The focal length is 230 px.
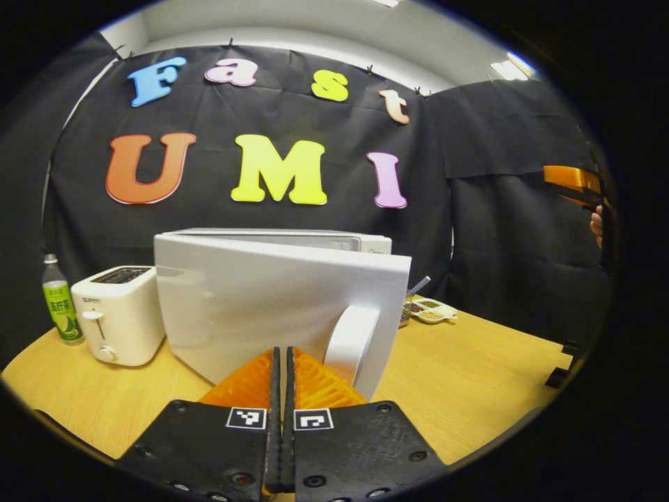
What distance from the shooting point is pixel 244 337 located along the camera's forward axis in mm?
177

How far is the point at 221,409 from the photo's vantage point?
5.8 cm

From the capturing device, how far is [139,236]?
1.519ft

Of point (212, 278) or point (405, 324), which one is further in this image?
point (405, 324)

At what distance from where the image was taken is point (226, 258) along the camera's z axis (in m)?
0.173

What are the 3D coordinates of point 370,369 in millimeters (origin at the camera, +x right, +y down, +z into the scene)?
(33, 104, 151)

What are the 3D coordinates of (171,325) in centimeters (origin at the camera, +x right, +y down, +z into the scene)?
(-22.5, 12.3, 23.7)

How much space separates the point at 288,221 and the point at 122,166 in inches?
23.83

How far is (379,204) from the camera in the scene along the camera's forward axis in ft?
2.786

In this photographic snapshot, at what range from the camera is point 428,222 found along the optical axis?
3.200ft

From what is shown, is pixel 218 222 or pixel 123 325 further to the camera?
pixel 218 222

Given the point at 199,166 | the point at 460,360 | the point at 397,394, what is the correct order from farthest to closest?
the point at 199,166 → the point at 460,360 → the point at 397,394

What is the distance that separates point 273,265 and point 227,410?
116 millimetres

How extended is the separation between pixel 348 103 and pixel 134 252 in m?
1.072

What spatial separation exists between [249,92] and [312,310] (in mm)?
917

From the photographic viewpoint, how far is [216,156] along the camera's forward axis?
581 mm

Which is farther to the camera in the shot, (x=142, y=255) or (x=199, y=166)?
(x=199, y=166)

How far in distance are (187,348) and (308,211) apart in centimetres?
60.7

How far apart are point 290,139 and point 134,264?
0.711 metres

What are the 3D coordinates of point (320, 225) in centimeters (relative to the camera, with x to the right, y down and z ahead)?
(-4.5, -9.9, 76.0)

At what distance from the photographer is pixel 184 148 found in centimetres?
51.7

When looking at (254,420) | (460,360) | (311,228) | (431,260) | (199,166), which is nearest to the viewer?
(254,420)

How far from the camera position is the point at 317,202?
0.756m
